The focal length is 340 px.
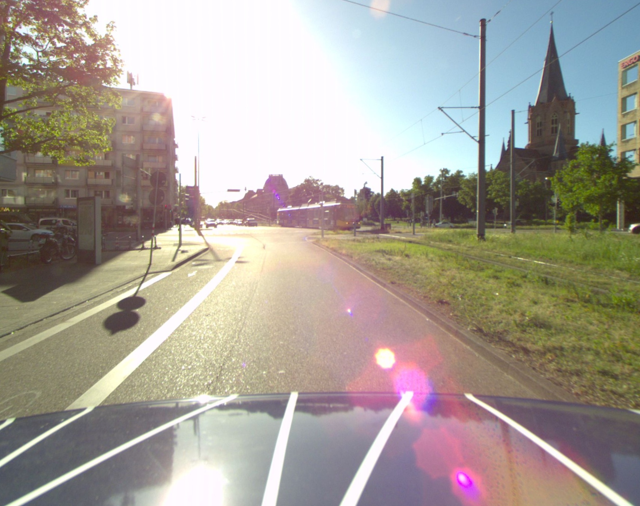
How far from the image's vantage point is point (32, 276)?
935 cm

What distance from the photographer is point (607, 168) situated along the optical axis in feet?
48.3

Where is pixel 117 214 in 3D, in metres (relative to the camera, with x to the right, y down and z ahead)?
(-30.38, -5.78, 48.13)

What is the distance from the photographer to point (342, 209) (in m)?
36.7

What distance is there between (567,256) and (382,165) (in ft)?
72.3

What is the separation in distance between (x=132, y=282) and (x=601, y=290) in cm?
1120

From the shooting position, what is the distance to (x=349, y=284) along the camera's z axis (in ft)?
29.0

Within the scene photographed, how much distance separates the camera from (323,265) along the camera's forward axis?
1204cm

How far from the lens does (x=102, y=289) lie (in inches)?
320

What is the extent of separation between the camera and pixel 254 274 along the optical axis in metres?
10.2

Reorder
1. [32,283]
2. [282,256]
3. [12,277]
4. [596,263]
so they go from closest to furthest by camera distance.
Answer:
[32,283]
[12,277]
[596,263]
[282,256]

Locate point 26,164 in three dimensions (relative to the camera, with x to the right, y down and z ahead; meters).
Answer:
(-40.38, -12.04, 42.63)

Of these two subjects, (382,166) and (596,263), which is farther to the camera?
(382,166)

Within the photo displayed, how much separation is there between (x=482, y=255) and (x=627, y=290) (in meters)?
6.57

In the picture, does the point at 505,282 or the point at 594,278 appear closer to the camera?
the point at 505,282

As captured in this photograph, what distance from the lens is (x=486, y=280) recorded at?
27.9 feet

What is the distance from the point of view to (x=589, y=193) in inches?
632

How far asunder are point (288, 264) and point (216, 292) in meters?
4.59

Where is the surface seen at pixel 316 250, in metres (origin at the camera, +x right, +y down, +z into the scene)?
(-0.30, -0.20, 17.64)

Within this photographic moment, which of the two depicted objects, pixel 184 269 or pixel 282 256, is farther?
pixel 282 256

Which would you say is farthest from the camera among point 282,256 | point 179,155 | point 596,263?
point 179,155

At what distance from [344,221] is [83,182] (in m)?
38.5

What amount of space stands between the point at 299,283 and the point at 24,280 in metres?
7.63
